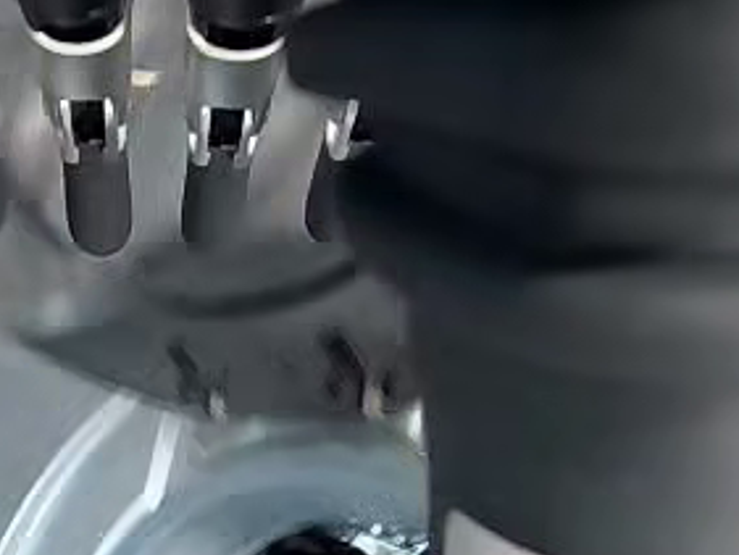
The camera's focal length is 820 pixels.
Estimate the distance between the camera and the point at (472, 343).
6.6 centimetres
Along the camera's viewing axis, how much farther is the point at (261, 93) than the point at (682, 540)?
9.0 centimetres
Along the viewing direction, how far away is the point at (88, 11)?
12.8 centimetres
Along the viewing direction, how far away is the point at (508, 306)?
6.2 centimetres
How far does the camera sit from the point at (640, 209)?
5.8 centimetres
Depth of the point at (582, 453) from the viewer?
6.5 centimetres
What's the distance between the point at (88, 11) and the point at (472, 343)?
9.2 centimetres
